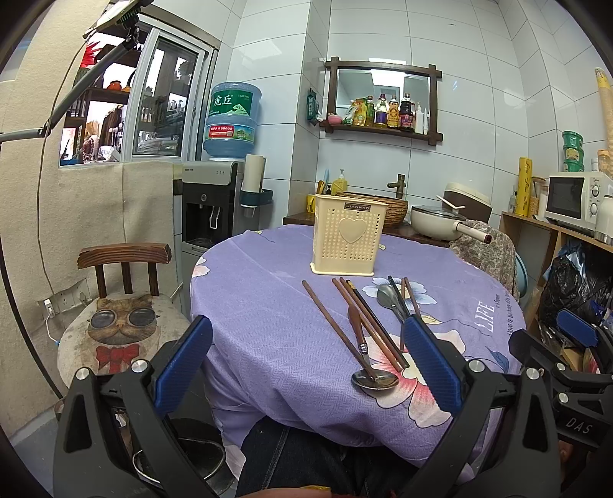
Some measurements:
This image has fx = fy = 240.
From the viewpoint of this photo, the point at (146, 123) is 33 in away.
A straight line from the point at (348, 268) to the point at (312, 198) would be 37 in long.
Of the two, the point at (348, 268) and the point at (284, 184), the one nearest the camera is the point at (348, 268).
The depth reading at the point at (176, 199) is 41 in.
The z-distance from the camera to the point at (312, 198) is 53 in.
